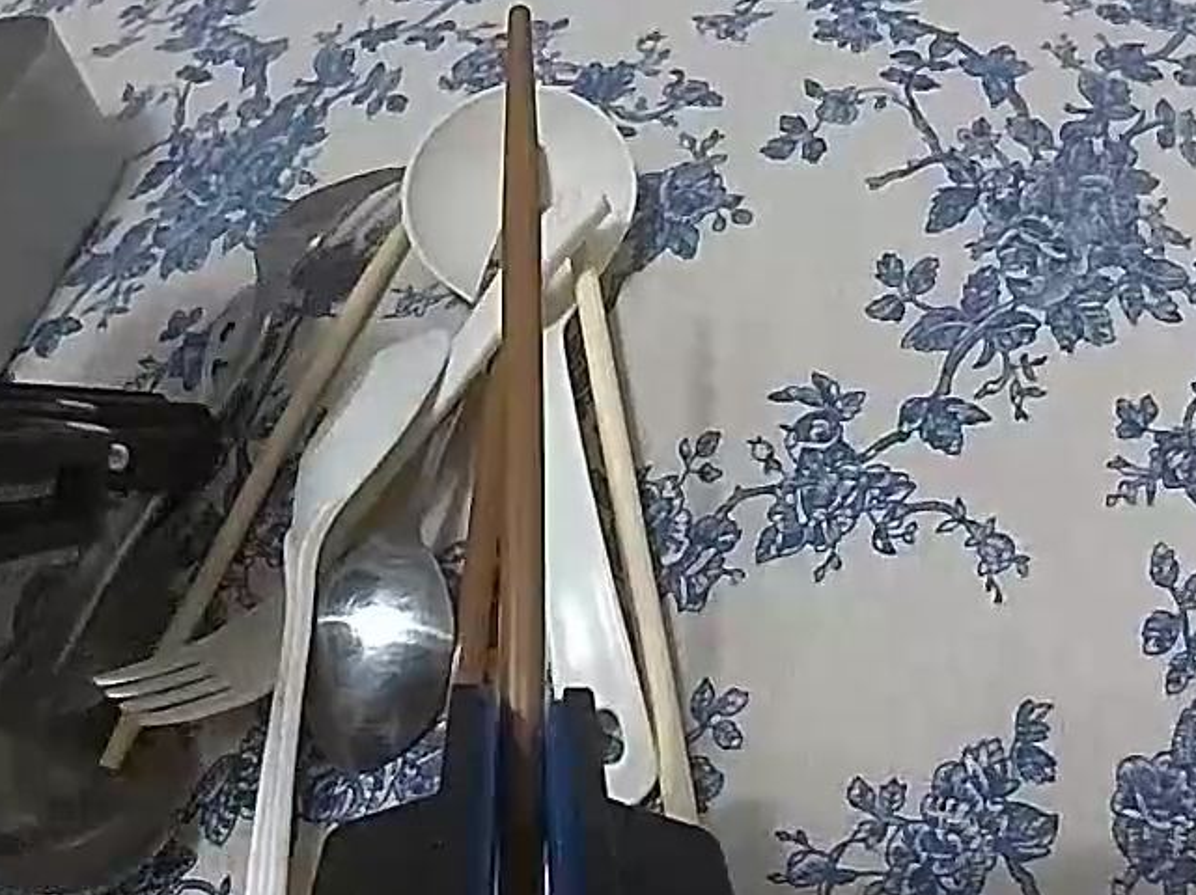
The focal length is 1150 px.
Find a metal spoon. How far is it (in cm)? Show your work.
Location: (387, 603)
Edges: (370, 769), (395, 533)
Size in pixels = sqrt((395 - 370)^2 + (769 - 533)^2) = 237 px
Physical size ≈ 4.7 cm
Depth = focal length * physical size / size in pixels = 1150 * 4.7 / 237 = 22.8 cm
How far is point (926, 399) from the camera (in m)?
0.227
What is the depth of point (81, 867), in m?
0.203
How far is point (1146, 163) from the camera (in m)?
0.253
